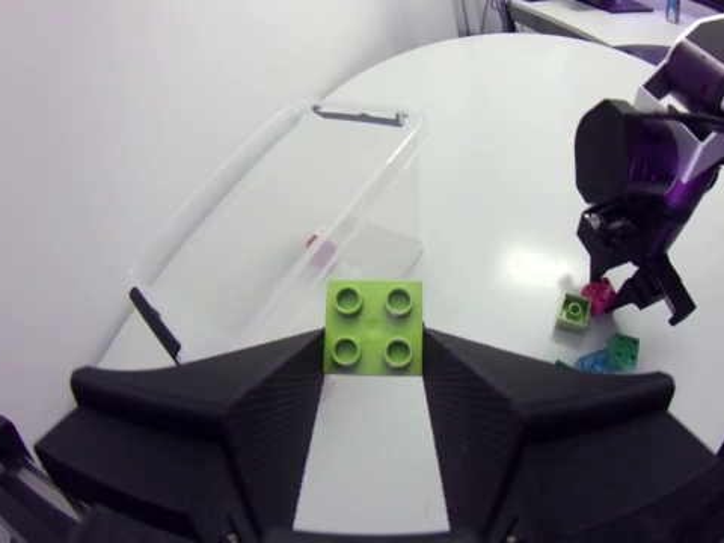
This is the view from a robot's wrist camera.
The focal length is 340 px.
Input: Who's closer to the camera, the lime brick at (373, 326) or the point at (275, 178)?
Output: The lime brick at (373, 326).
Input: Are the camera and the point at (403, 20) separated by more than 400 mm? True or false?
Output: True.
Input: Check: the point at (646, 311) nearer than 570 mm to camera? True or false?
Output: True.
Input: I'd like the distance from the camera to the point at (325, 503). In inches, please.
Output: 11.1 in.
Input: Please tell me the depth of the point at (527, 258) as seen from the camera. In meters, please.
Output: 0.363 m.
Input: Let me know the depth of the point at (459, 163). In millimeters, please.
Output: 480 mm.
